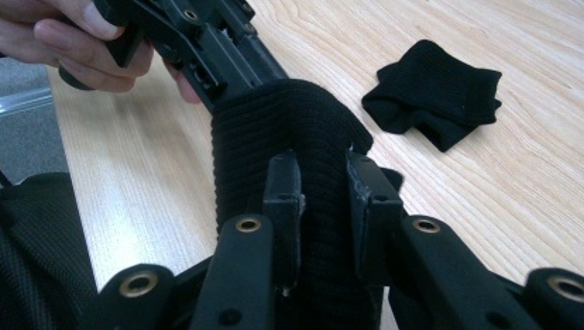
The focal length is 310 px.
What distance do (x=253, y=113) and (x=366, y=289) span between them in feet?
0.203

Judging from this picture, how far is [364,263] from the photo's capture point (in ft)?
0.263

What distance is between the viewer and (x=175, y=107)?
0.798 feet

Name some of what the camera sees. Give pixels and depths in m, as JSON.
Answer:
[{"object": "ribbed black sock", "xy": [272, 137], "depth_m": 0.099}]

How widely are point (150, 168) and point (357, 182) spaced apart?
170 millimetres

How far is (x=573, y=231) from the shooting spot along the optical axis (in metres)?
0.202

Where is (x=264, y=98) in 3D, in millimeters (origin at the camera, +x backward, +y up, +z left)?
(-98, 21, 9)

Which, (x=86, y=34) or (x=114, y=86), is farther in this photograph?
(x=114, y=86)

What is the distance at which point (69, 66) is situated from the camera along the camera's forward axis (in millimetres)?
179

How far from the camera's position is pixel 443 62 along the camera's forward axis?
0.255m

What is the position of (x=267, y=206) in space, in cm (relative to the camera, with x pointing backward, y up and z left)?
(-7.4, -1.0, 0.6)

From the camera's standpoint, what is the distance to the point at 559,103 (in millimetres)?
275

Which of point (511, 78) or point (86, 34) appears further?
point (511, 78)

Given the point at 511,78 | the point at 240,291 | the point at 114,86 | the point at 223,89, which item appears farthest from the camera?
the point at 511,78

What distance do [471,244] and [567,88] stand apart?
213mm

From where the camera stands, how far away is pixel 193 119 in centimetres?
23.7

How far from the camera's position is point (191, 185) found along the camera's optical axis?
0.668ft

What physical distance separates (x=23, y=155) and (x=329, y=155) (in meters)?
1.197
